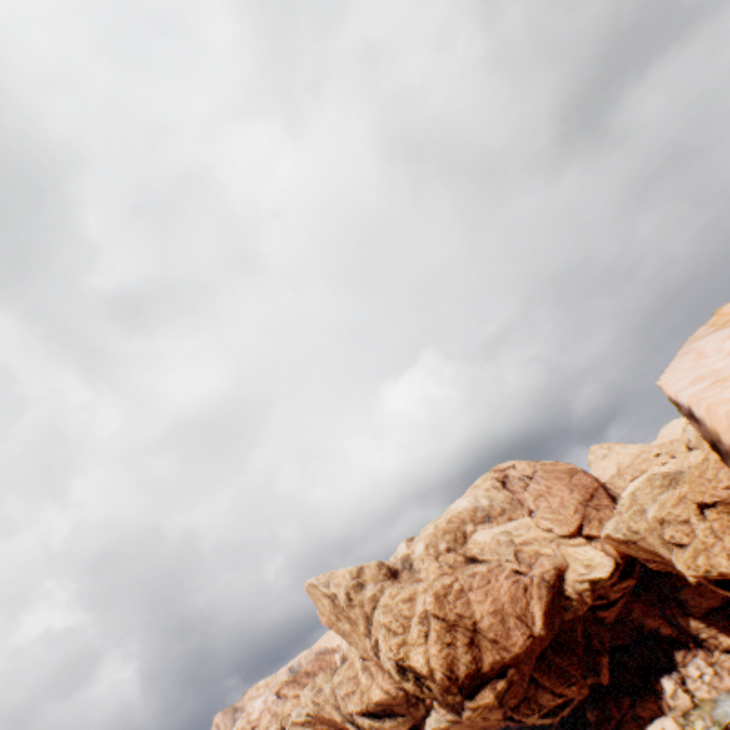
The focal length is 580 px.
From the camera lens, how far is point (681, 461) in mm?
76175

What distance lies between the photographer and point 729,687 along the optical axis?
264ft

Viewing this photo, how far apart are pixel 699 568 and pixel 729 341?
5959cm

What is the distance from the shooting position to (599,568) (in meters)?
79.4

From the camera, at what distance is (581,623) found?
80.0 meters

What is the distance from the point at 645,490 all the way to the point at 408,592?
3145 centimetres

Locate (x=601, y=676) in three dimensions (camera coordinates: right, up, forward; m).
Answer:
(31.33, -42.32, 78.86)

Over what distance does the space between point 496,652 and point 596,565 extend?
19.3 m

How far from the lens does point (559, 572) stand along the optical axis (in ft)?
258

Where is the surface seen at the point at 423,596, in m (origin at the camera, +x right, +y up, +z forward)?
(7.46, -31.14, 76.07)

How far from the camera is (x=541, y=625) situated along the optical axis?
7142 cm

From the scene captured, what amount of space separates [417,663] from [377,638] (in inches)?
311

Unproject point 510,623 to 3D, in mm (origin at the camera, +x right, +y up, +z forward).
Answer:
(17476, -32076, 71096)

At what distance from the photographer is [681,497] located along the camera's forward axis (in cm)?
6317

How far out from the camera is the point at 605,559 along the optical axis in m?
80.1

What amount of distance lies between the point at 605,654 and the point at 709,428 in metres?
85.4

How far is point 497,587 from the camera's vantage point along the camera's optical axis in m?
74.0
